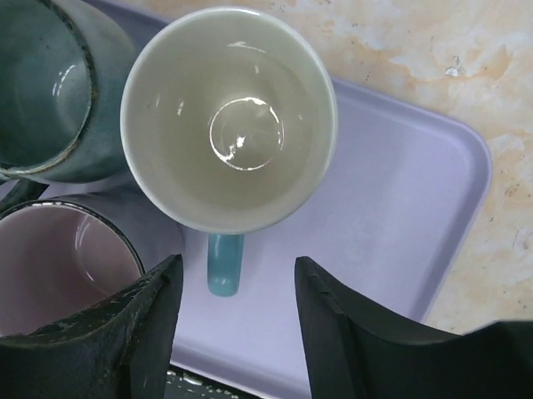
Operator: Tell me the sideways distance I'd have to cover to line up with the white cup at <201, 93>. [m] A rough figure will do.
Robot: 0.02 m to the left, more or less.
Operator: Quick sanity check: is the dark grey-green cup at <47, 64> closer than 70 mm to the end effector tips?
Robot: No.
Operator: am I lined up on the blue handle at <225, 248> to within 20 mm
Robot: Yes.
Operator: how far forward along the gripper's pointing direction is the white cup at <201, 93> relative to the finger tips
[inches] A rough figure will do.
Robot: Roughly 3 in.
